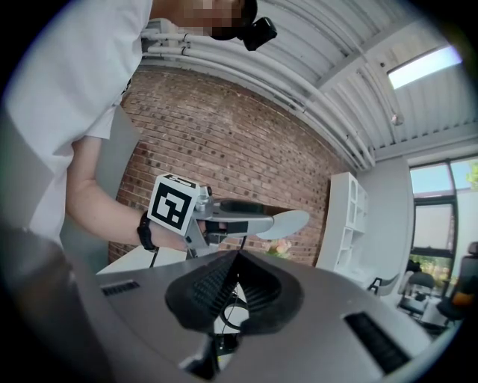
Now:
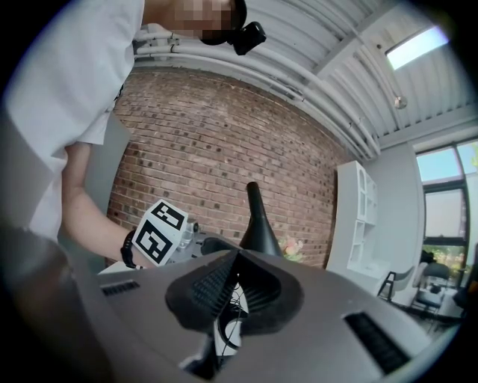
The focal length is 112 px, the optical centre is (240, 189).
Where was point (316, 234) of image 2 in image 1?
[306, 237]
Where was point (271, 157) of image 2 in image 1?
[269, 165]
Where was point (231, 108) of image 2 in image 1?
[236, 116]
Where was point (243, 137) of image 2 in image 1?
[245, 145]
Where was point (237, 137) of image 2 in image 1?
[239, 144]
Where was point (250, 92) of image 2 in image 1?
[255, 101]
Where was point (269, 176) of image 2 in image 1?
[267, 183]
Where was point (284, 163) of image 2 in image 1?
[280, 171]
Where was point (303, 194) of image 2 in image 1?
[296, 201]
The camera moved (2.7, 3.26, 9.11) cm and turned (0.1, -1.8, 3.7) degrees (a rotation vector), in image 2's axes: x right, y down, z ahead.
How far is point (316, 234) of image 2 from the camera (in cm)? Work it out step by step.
Match in image 1: (306, 237)
Lens distortion: too large to triangulate
Estimated depth ≈ 103.8 cm
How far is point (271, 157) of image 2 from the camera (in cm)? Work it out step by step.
Match in image 1: (269, 165)
Lens distortion: small
Corrected for the turn = (269, 165) rotated by (-0.1, 1.8, -3.7) degrees = (271, 163)
Disparity in y = 163 − 157 = 6 px, too small to triangulate
Estimated depth ≈ 95.4 cm
